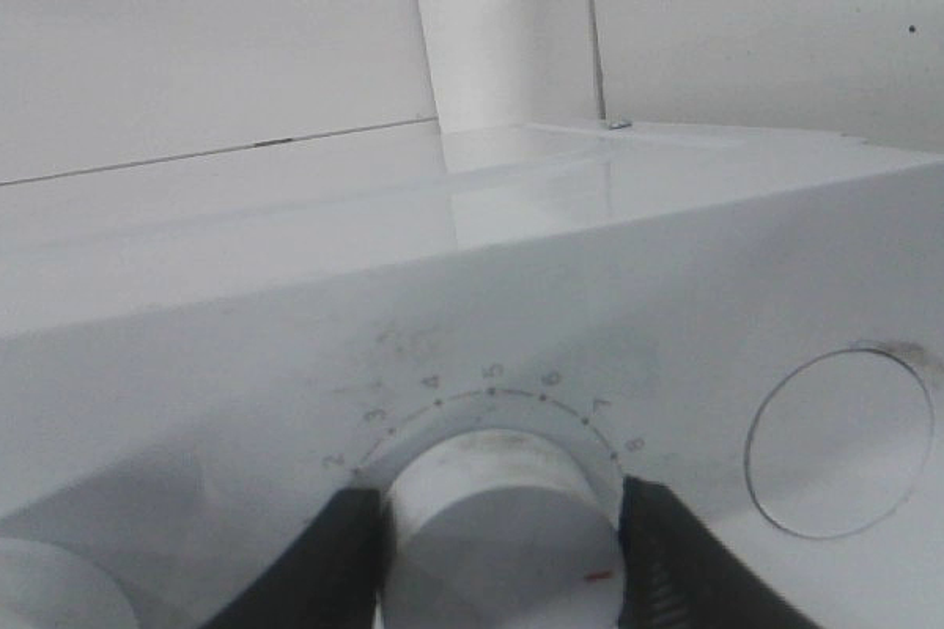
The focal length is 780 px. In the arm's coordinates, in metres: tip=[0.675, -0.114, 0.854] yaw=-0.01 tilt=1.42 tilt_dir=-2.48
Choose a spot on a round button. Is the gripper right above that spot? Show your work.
Round button: pixel (840, 445)
Going straight down, the gripper lands at: (497, 550)
Offset right in the picture ≈ -0.009 m, ignoring height (the point only appears right of the landing spot because of the viewpoint)
Offset up in the picture ≈ -0.006 m, ignoring height (the point only appears above the landing spot because of the viewpoint)
Picture right, in the arm's axes = (cos(yaw), sin(yaw)) = (cos(-0.01), sin(-0.01)) = (1.000, -0.010)
Picture up, in the arm's axes = (-sin(yaw), cos(yaw)) = (0.010, 1.000)
Move = offset right × picture right + offset up × picture up = -0.009 × (1.000, -0.010) + (-0.006) × (0.010, 1.000) = (-0.009, -0.006) m
New position = tip + move = (0.675, -0.114) + (-0.009, -0.006) = (0.666, -0.120) m
Length of the move = √((-0.009)² + (-0.006)²) = 0.011 m
Lined up (within 0.02 m)? 0.011 < 0.02, so yes
